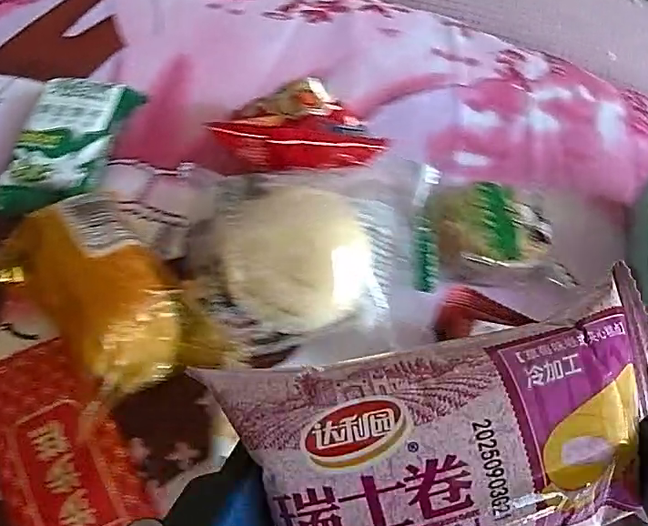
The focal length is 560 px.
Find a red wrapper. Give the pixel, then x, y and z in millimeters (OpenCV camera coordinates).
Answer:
(292,132), at (-14, -52, 220)

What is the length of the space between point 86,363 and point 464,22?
0.359 meters

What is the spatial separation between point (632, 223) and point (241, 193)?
204 mm

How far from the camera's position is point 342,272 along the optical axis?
0.659 ft

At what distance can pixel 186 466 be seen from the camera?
18.7 centimetres

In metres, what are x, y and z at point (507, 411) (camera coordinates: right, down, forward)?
(0.031, 0.026, 0.091)

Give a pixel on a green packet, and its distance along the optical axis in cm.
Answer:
[487,233], 23.3 cm

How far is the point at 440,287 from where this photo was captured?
22.8 cm

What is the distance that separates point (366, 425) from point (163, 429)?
126 mm

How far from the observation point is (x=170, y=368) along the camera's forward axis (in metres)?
0.184

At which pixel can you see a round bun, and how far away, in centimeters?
(298, 260), 19.8 centimeters

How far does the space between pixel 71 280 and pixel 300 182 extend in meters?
0.092

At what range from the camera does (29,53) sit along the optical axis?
0.936ft

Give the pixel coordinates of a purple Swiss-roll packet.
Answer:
[433, 452]

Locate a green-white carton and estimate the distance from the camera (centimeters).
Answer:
(65, 132), 23.1 centimeters

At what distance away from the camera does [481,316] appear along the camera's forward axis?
0.204m

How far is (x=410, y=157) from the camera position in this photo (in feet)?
0.927

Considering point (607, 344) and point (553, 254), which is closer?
point (607, 344)

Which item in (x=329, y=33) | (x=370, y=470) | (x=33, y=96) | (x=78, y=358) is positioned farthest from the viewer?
(x=329, y=33)

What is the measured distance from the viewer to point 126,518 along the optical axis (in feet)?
0.542

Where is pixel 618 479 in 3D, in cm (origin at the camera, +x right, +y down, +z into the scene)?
(5.4, 4.2, 8.9)

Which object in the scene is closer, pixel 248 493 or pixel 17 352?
pixel 248 493

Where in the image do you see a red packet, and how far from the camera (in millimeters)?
(56, 460), 174 millimeters
